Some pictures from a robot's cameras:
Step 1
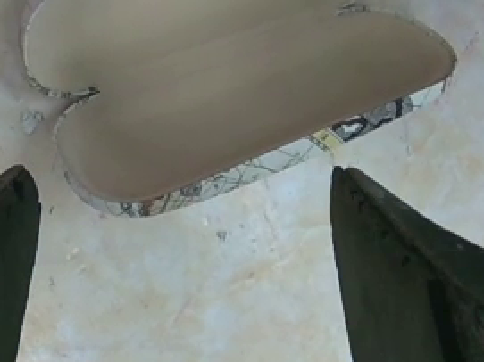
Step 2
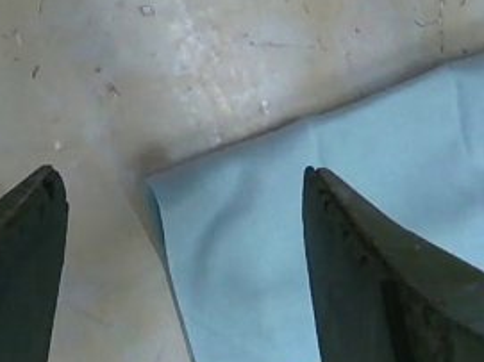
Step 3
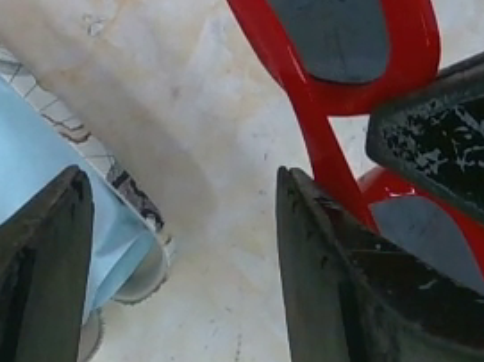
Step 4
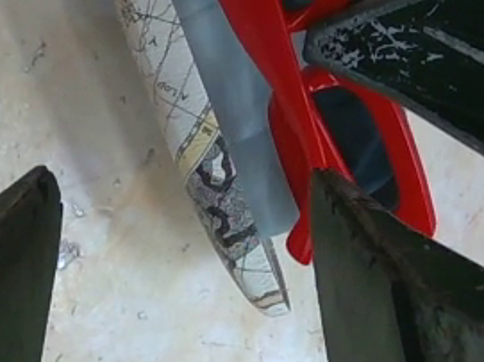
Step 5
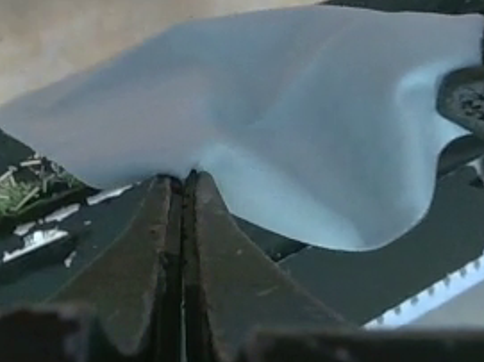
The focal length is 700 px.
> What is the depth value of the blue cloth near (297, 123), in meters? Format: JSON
{"value_m": 0.163}
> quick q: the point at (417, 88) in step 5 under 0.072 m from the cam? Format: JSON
{"value": false}
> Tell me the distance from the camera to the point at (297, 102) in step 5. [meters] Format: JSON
{"value_m": 0.163}
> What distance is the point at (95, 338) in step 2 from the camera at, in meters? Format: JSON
{"value_m": 0.181}
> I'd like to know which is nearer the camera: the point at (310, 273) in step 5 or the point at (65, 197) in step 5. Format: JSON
{"value": "point at (65, 197) in step 5"}
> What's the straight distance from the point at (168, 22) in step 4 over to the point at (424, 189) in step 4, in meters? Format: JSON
{"value_m": 0.096}
